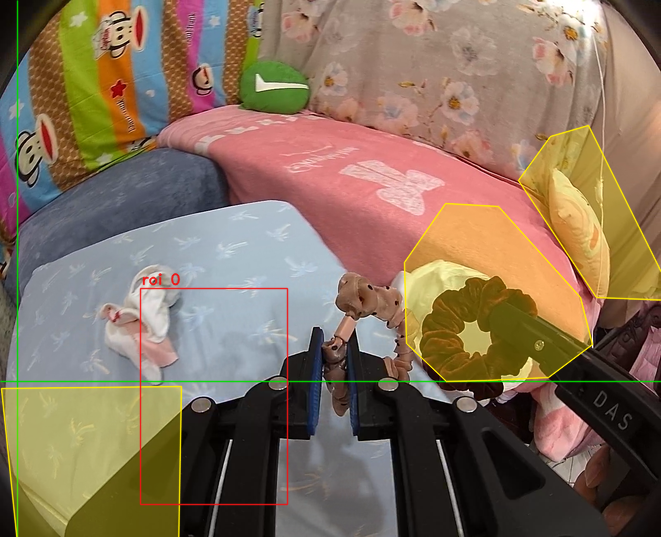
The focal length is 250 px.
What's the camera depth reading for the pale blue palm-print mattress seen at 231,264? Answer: 36.1 cm
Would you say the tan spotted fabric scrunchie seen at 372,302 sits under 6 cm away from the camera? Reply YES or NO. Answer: NO
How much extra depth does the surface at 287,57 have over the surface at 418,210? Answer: 44.3 cm
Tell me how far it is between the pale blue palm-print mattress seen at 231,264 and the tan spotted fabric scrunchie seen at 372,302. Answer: 29.7 cm
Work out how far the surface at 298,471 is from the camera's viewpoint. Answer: 18.2 cm
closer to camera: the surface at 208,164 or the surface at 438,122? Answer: the surface at 208,164
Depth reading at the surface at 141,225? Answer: 51.3 cm
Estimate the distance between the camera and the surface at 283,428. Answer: 6.5 cm
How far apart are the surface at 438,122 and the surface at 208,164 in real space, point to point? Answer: 87.3 cm
